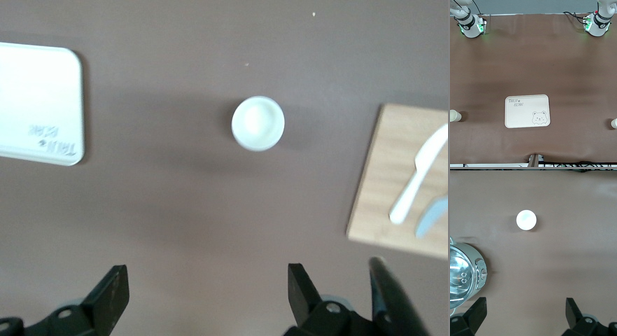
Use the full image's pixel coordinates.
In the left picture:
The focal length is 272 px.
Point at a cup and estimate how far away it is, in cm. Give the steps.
Position in the image: (258, 122)
Opposite edges: (258, 96), (258, 151)
Apparent span = 151 - 96 = 55 px
Actual span: about 8.1 cm
Distance from the camera = focal length * actual span / apparent span = 272 * 8.1 / 55 = 40.1 cm
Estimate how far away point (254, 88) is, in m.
0.461
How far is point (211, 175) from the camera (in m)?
0.509
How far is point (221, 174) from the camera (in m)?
0.506
